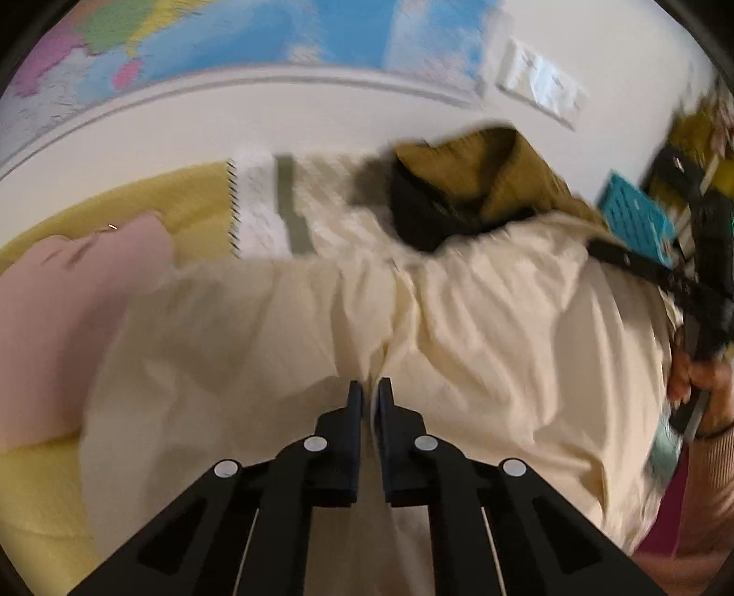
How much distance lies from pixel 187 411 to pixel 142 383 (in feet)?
0.11

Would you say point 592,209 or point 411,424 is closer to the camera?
point 411,424

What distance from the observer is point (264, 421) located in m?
0.11

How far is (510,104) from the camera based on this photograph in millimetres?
337

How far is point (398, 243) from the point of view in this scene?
289 mm

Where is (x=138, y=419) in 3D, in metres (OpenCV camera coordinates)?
(-0.115, 0.059, 0.099)

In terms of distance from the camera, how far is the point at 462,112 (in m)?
0.34

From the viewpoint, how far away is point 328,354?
13.7 cm

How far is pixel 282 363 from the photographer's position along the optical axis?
0.13 metres

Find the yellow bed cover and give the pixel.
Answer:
[34,498]

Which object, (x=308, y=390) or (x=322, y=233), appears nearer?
(x=308, y=390)

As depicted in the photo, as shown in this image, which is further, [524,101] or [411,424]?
[524,101]

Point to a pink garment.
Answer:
(53, 313)

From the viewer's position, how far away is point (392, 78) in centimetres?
27.1

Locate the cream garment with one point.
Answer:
(458, 330)

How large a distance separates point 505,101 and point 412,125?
17.3 cm

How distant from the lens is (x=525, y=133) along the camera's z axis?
0.39m

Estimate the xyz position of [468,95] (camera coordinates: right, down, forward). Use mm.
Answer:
(144, -291, 314)

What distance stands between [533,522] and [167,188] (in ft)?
1.19

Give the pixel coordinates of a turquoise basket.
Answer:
(635, 218)
